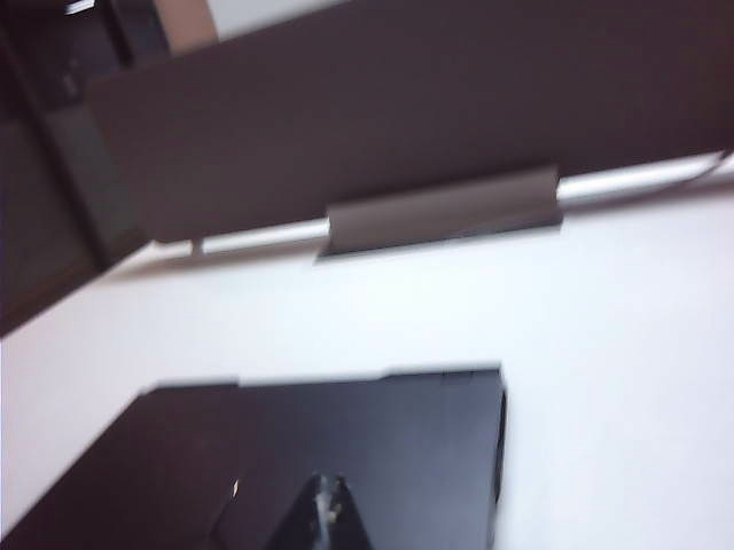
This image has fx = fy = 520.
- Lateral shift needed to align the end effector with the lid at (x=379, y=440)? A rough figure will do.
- 0.01 m to the right
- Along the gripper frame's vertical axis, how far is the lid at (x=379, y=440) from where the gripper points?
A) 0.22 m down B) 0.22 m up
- A)
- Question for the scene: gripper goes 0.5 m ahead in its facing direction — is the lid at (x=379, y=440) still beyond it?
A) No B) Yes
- A)
